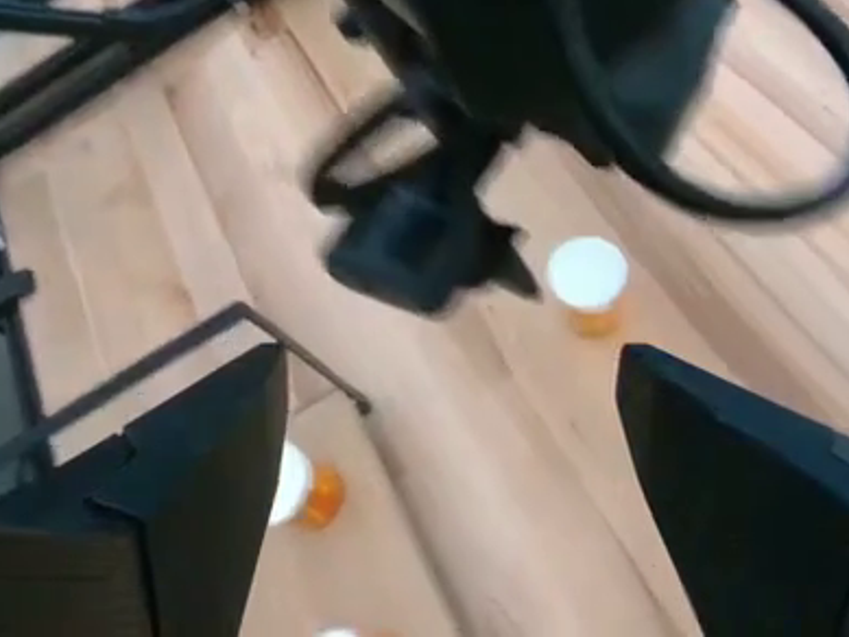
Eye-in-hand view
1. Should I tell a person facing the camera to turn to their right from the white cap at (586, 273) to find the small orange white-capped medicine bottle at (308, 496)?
Yes.
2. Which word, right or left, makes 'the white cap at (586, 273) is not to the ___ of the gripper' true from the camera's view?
Left.
